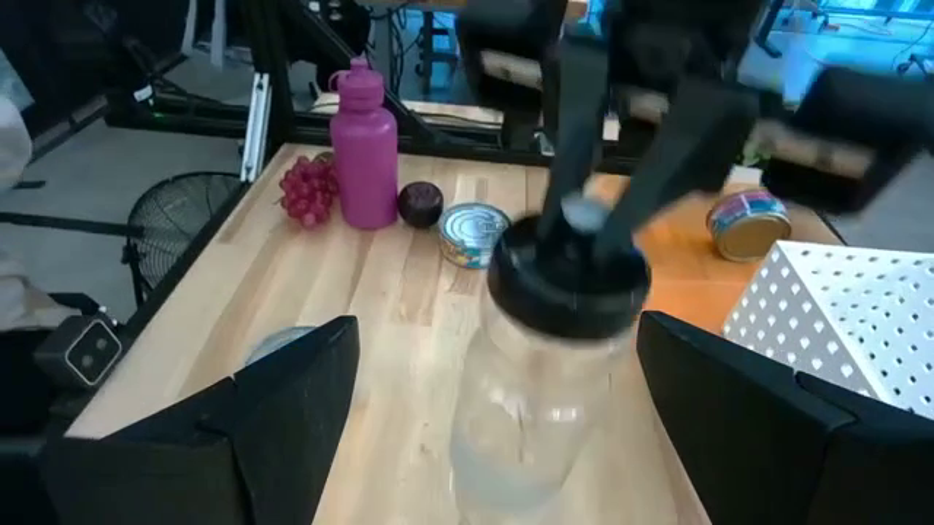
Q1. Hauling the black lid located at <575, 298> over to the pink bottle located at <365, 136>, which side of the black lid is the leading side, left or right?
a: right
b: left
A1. b

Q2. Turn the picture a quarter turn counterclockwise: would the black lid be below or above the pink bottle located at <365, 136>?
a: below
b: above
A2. b

